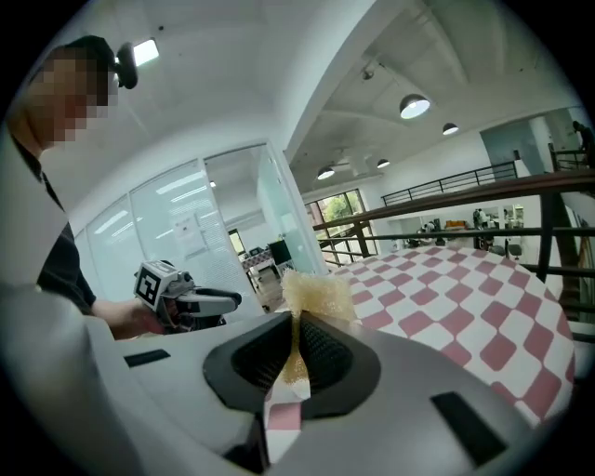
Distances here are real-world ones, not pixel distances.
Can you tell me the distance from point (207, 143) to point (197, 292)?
2.02m

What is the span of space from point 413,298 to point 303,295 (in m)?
0.45

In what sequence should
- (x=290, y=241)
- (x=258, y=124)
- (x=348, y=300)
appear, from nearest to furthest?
(x=348, y=300), (x=258, y=124), (x=290, y=241)

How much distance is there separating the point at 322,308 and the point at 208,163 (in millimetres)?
2151

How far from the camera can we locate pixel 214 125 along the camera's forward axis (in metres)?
1.41

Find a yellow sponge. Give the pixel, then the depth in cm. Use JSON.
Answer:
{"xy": [316, 297], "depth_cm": 11.2}

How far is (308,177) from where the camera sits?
4381mm

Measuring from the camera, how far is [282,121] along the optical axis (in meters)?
1.58

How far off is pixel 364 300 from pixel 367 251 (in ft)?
3.11

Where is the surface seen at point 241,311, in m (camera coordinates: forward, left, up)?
(1.439, 0.657, -0.834)

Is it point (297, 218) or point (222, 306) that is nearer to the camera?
point (222, 306)

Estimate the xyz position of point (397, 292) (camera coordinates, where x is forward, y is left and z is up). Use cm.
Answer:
(41.5, -35.0, -18.7)

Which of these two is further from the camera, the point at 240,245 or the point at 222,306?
the point at 240,245

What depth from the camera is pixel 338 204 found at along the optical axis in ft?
17.49

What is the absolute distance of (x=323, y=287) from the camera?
116 millimetres

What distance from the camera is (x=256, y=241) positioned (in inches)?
161.34

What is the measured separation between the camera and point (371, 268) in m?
0.66

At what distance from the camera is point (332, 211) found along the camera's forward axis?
5.28 meters
